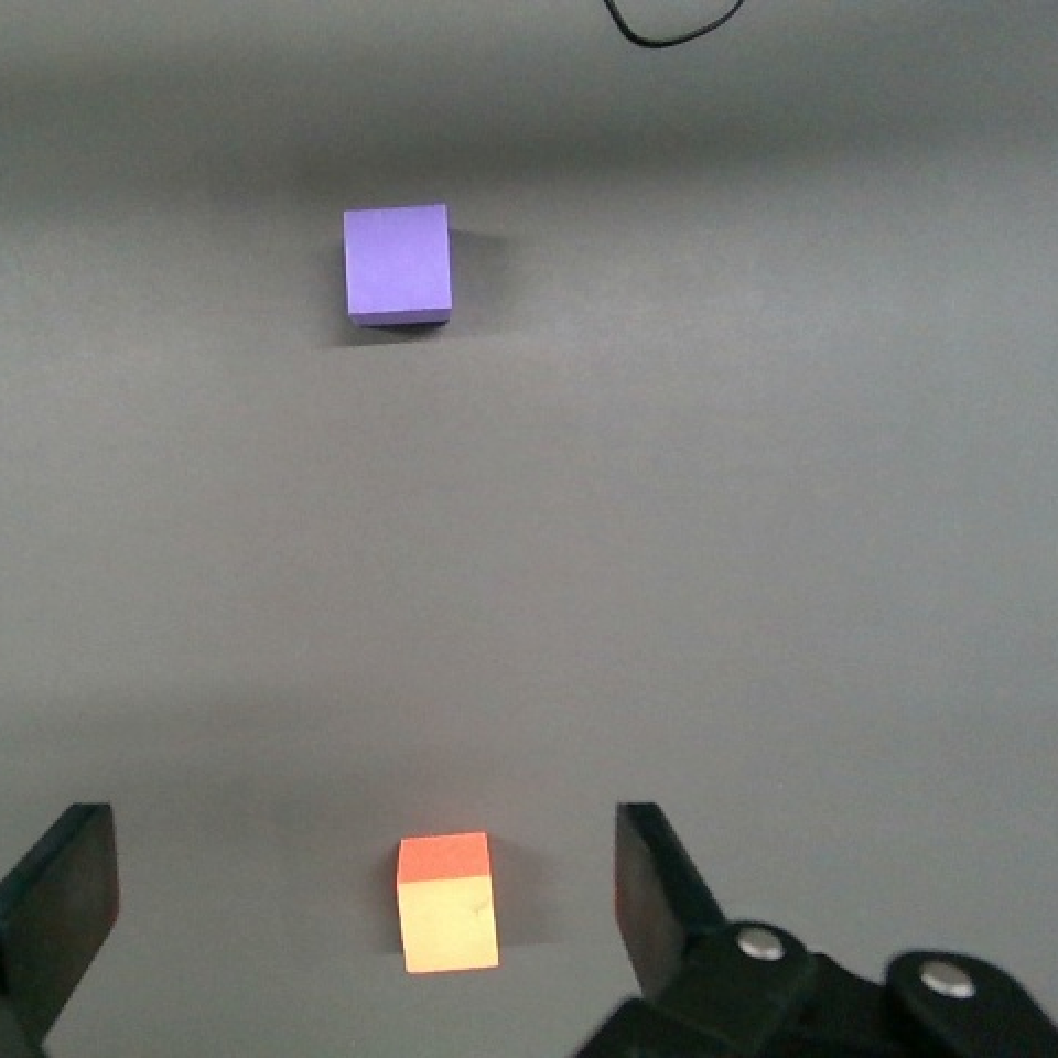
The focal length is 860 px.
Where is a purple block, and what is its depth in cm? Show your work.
Pixel: (395, 247)
Edge pixels: (347, 268), (449, 263)
Size in the image = sqrt((449 - 347)**2 + (268 - 263)**2) = 102 px
Actual size ~ 6.0 cm
Distance = focal length * actual size / size in the image = 860 * 6.0 / 102 = 50.6 cm
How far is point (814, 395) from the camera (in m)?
0.558
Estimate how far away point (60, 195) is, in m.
0.563
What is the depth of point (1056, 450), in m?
0.555
